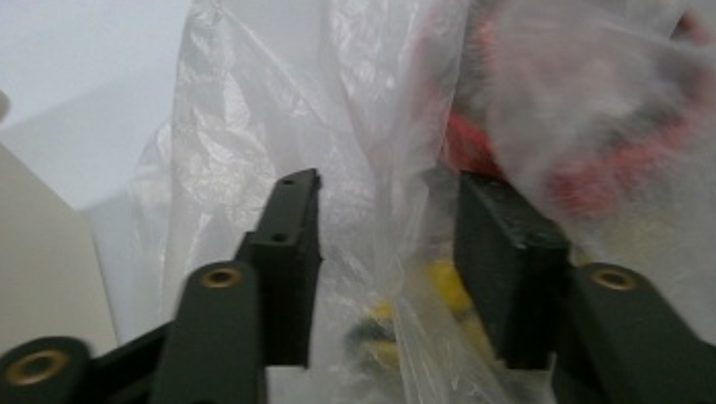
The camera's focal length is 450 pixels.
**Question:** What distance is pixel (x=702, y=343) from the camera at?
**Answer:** around 6cm

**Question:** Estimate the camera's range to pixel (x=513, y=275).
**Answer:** around 7cm

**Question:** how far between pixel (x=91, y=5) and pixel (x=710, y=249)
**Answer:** around 32cm

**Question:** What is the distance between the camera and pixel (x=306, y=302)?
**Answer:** around 8cm

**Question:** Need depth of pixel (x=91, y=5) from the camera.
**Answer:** around 26cm

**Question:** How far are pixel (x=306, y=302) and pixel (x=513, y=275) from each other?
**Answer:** around 4cm

